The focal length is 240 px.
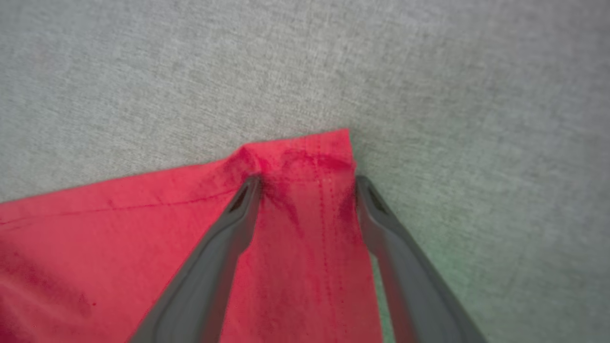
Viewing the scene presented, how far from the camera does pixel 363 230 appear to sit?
0.279ft

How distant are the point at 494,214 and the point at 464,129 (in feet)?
0.11

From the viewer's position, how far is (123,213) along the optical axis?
0.11 metres

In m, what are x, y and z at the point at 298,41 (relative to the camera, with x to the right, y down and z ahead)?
(-0.002, -0.049, 0.088)

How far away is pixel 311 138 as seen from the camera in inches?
3.52

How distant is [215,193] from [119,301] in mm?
79

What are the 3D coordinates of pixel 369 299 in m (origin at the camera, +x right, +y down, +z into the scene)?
(0.028, 0.055, 0.097)

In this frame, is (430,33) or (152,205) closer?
(430,33)

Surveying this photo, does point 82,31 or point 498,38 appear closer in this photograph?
point 498,38

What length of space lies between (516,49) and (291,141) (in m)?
0.09

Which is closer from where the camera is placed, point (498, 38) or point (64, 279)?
point (498, 38)

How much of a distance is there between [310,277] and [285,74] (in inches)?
3.31

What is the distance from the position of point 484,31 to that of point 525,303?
0.10m

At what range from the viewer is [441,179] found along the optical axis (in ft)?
0.28

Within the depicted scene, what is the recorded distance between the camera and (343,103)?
0.09 m

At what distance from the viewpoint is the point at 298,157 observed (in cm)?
9.2

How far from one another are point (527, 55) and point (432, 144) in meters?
0.05

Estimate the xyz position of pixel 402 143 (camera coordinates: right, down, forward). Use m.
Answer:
(0.037, -0.010, 0.086)

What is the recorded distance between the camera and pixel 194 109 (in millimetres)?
96

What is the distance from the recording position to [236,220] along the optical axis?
0.260 ft

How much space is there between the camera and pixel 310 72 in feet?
0.29
